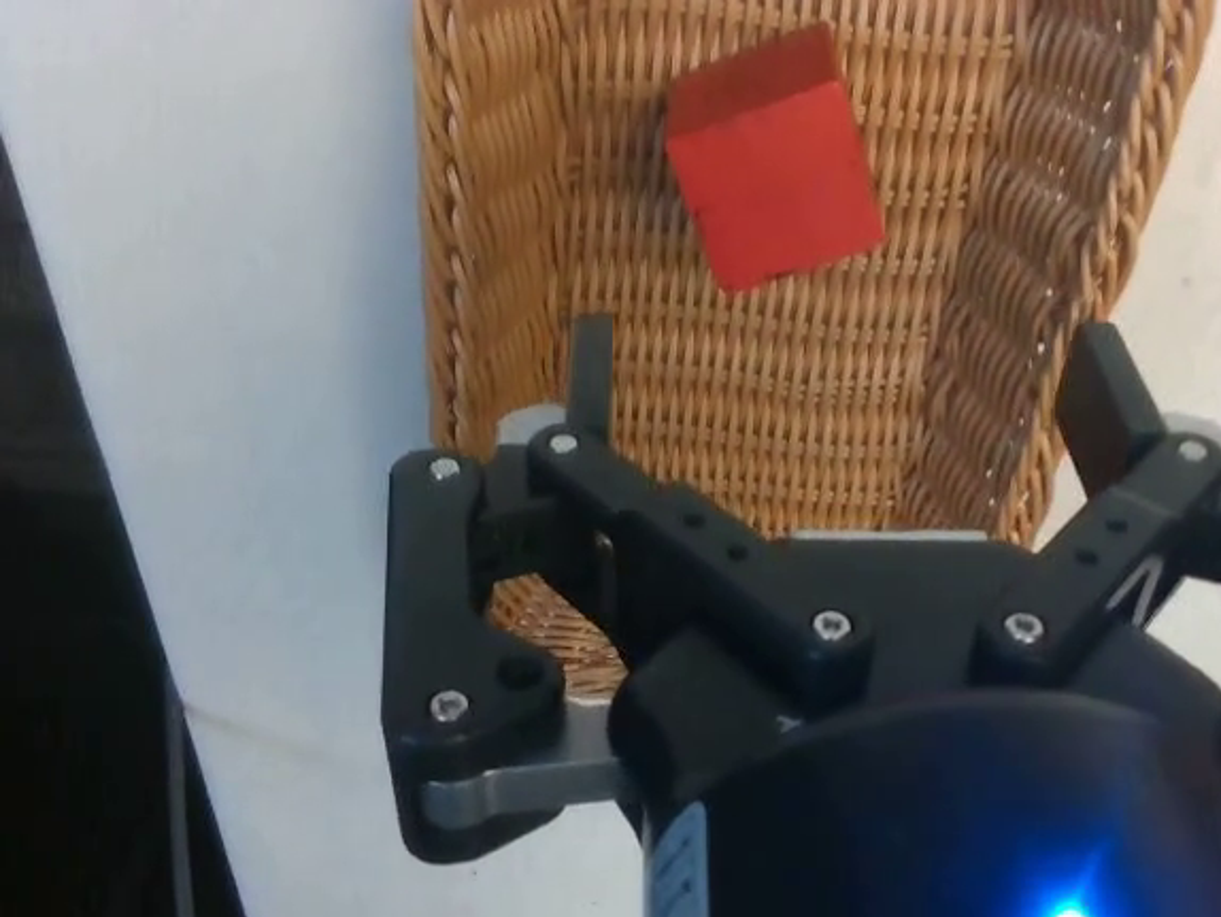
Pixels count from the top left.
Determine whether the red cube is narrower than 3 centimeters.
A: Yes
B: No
B: No
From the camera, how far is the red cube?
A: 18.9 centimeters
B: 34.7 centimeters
B: 34.7 centimeters
